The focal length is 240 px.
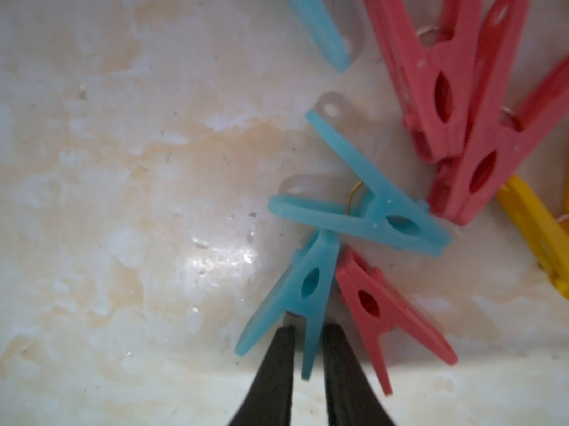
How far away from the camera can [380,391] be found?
0.100 meters

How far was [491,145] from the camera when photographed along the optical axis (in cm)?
6.1

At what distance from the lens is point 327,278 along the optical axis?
0.261 ft

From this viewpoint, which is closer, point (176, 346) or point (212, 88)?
point (212, 88)

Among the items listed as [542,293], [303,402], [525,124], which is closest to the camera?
[525,124]

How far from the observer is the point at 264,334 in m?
0.101

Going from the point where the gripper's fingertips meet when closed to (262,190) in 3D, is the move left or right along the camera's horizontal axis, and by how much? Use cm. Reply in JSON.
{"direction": "left", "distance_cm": 2.1}

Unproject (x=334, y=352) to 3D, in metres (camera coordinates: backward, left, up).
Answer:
(-0.079, -0.017, -0.043)

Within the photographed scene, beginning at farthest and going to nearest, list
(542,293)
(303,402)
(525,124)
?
1. (303,402)
2. (542,293)
3. (525,124)

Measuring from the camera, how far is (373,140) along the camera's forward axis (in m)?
0.075

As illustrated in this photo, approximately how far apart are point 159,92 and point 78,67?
0.086 ft

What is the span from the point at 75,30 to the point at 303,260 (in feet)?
0.319

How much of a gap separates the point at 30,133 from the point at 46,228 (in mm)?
32

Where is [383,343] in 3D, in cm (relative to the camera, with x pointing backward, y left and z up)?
(-9.4, -4.1, -4.9)

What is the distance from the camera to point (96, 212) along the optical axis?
3.74 inches

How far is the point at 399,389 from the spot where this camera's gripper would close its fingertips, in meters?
0.043

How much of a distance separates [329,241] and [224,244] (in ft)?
0.133

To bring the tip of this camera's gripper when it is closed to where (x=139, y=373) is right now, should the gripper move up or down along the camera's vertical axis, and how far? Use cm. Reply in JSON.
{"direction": "down", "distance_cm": 1.7}

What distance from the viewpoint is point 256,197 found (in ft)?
0.280

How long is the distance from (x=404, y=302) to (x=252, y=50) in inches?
3.66

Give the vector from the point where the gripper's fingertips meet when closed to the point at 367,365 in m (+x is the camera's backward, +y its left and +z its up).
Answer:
(-0.004, -0.022, -0.010)

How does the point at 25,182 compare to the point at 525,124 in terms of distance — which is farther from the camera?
the point at 25,182

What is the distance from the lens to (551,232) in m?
0.065

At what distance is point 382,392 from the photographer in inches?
3.95

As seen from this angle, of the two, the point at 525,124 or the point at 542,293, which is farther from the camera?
the point at 542,293

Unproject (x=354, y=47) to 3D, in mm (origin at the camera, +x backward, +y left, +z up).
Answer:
(-69, -21, 46)

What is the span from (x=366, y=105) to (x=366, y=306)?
6.2cm
